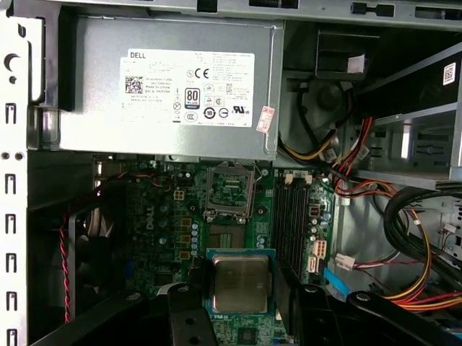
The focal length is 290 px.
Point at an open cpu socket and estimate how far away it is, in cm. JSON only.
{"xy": [230, 189], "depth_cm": 31.3}
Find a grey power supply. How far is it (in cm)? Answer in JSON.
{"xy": [166, 86], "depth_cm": 16.6}
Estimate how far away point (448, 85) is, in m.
0.182
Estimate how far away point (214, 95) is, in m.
0.167
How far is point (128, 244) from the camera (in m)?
0.313
